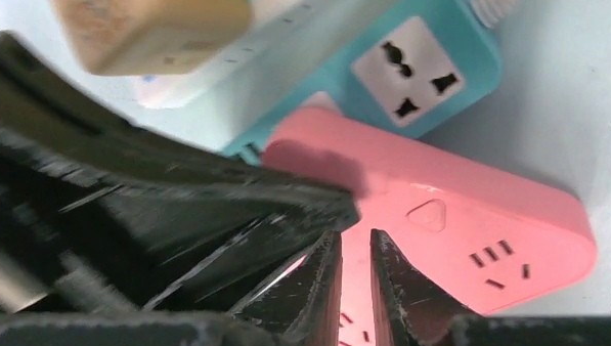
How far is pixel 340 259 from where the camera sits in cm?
12.9

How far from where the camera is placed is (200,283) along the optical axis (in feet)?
0.50

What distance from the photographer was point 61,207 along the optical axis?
122 mm

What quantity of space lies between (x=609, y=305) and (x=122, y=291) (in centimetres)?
19.2

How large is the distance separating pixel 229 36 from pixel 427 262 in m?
0.14

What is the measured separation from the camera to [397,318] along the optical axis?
0.07 m

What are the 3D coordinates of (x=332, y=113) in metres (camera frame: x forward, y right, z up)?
(0.184, 0.012, 0.025)

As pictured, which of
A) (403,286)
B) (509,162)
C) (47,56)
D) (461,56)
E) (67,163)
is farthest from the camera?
(47,56)

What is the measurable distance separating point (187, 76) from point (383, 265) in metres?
0.18

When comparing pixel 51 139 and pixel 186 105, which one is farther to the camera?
pixel 186 105

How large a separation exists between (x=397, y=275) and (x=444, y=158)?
8.6 cm

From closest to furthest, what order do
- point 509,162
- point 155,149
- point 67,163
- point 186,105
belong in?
point 67,163 → point 155,149 → point 509,162 → point 186,105

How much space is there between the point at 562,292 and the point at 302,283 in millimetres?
150

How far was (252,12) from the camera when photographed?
216mm

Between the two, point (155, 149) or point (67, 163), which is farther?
point (155, 149)

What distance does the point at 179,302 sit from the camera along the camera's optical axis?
0.499ft

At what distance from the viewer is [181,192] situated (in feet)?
0.44

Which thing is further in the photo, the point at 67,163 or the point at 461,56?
the point at 461,56

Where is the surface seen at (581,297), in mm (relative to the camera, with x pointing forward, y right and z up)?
(182, 124, -56)

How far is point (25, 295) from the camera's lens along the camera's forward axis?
0.11 metres

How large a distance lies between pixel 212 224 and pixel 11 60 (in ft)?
0.23

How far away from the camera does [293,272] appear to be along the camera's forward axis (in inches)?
4.10

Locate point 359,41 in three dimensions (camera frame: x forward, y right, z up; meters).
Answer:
(0.177, 0.022, 0.053)
